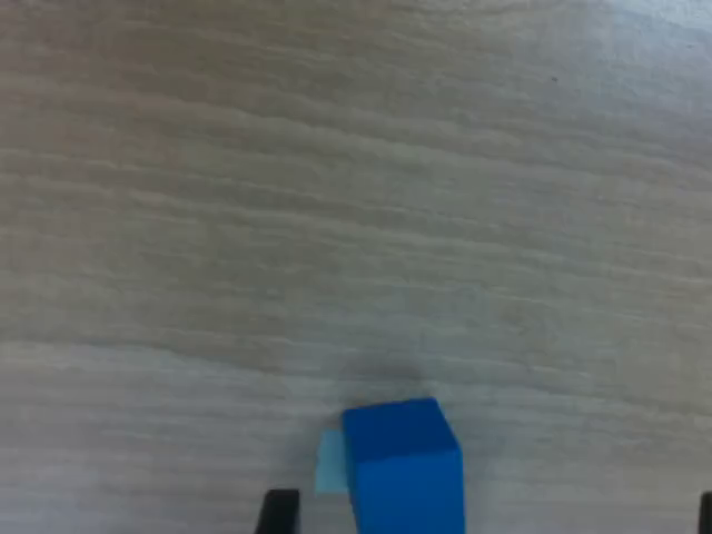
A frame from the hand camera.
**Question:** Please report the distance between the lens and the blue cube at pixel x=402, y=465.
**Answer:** I'd estimate 0.155 m.

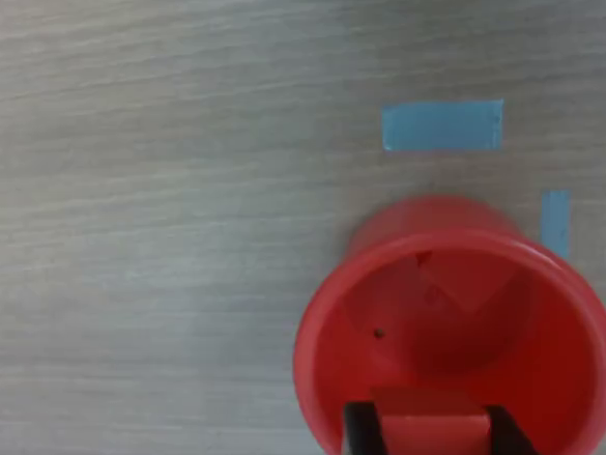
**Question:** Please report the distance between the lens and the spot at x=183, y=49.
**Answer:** I'd estimate 0.245 m.

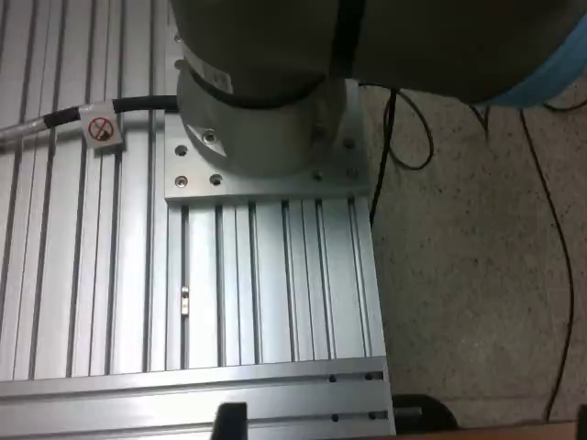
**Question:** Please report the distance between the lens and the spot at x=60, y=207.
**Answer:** I'd estimate 0.494 m.

